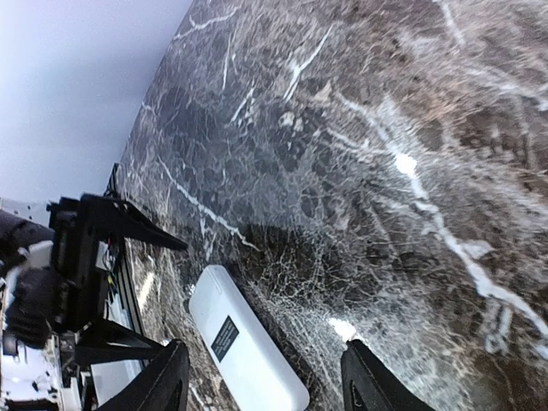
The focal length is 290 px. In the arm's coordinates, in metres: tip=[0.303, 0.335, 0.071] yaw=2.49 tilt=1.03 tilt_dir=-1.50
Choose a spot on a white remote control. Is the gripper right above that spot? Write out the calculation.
White remote control: at (261, 381)
Spot straight below the gripper: (364, 327)
Error right in the image ≈ -0.061 m
Error up in the image ≈ -0.038 m
Image right, in the arm's axes = (cos(yaw), sin(yaw)) = (cos(2.49), sin(2.49)) = (-0.795, 0.606)
Image up, in the arm's axes = (-sin(yaw), cos(yaw)) = (-0.606, -0.795)
Move = error right × image right + error up × image up = -0.061 × (-0.795, 0.606) + (-0.038) × (-0.606, -0.795) = (0.072, -0.007) m
Goal = tip + move = (0.303, 0.335) + (0.072, -0.007) = (0.375, 0.328) m
Length of the move = √(0.072² + (-0.007)²) = 0.072 m
Lined up (within 0.02 m)? 0.072 ≥ 0.02, so no
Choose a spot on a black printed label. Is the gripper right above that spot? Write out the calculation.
Black printed label: at (227, 334)
Spot straight below the gripper: (364, 327)
Error right in the image ≈ -0.098 m
Error up in the image ≈ -0.012 m
Image right, in the arm's axes = (cos(yaw), sin(yaw)) = (cos(2.49), sin(2.49)) = (-0.795, 0.606)
Image up, in the arm's axes = (-sin(yaw), cos(yaw)) = (-0.606, -0.795)
Move = error right × image right + error up × image up = -0.098 × (-0.795, 0.606) + (-0.012) × (-0.606, -0.795) = (0.085, -0.050) m
Goal = tip + move = (0.303, 0.335) + (0.085, -0.050) = (0.388, 0.285) m
Length of the move = √(0.085² + (-0.050)²) = 0.099 m
Lined up (within 0.02 m)? 0.099 ≥ 0.02, so no
